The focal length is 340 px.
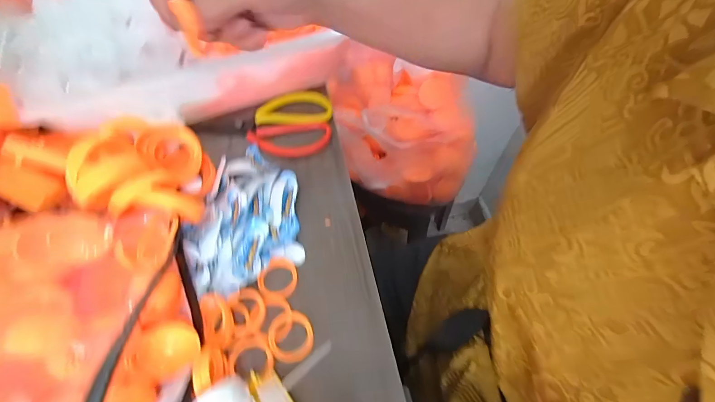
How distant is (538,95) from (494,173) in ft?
2.318

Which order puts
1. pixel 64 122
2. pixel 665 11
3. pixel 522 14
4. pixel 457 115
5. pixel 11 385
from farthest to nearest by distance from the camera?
1. pixel 457 115
2. pixel 64 122
3. pixel 522 14
4. pixel 11 385
5. pixel 665 11

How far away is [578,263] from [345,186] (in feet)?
0.743

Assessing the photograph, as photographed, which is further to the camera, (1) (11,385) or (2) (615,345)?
(1) (11,385)

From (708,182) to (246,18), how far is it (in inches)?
10.25

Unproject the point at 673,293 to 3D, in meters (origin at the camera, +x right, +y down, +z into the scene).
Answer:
(0.133, 0.039, 0.142)

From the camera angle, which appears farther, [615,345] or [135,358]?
[135,358]

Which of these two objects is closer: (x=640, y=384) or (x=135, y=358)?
(x=640, y=384)

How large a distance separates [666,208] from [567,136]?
0.067m

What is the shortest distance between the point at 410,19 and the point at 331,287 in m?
0.243

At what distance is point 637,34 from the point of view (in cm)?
16.8

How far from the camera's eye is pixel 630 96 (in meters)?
0.164

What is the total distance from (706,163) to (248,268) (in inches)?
11.29

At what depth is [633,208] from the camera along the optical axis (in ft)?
0.491

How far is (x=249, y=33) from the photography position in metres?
0.245

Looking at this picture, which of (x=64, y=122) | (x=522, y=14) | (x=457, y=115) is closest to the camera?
(x=522, y=14)

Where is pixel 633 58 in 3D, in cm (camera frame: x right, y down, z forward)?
(13.4, -6.9, 16.4)

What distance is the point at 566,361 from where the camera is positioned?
7.04 inches

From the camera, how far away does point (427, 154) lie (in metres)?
0.590

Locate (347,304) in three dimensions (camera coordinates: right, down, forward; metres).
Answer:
(-0.009, 0.092, 0.299)

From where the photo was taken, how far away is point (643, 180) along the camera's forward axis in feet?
0.481

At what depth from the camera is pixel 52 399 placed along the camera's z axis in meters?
0.213

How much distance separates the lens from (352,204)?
13.57 inches
